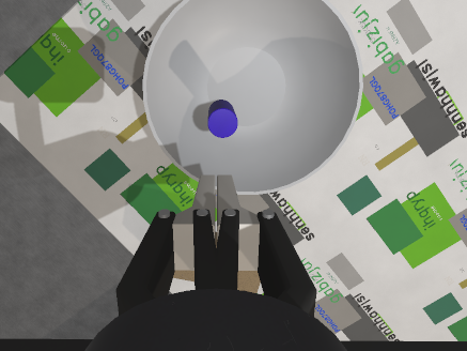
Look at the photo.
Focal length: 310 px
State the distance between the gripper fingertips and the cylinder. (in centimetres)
9.5
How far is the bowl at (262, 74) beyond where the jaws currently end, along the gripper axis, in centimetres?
14.6
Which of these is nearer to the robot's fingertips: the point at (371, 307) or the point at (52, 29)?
point at (52, 29)
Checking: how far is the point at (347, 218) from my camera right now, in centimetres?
33.6
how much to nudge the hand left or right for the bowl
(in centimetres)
right by 4.4
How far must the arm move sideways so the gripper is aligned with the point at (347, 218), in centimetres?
right by 14.5
